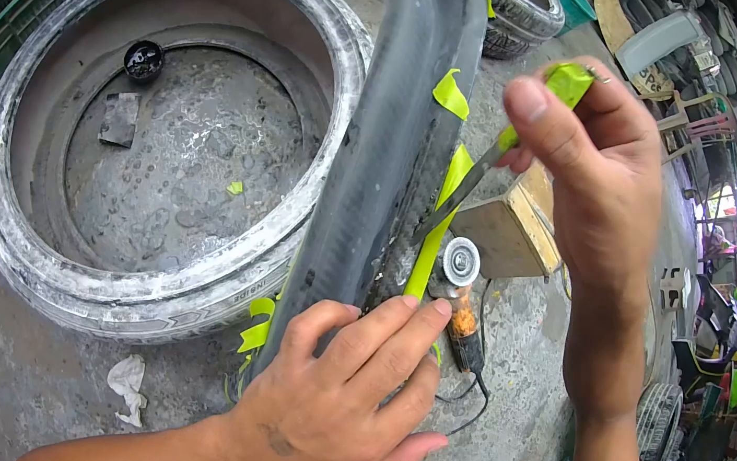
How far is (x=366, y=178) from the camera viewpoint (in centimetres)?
20.5

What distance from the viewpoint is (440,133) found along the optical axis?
6.82 inches

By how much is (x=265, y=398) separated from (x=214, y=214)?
0.40m

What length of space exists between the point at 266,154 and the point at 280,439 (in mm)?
481

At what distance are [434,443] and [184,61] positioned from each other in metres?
0.69

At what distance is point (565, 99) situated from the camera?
105mm

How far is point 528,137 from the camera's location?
10.8 cm

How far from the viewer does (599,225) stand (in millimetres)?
110

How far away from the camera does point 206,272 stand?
0.882ft

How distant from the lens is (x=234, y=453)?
139 millimetres

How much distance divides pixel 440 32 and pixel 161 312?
324 mm

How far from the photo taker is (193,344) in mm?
429

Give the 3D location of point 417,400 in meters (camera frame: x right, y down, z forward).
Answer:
(0.027, 0.089, 0.151)

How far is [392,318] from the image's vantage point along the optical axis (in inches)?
6.26

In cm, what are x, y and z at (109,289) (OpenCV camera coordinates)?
(-24.3, 5.0, 22.4)

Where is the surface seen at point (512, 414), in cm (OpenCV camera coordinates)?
(37.6, 46.2, 66.2)
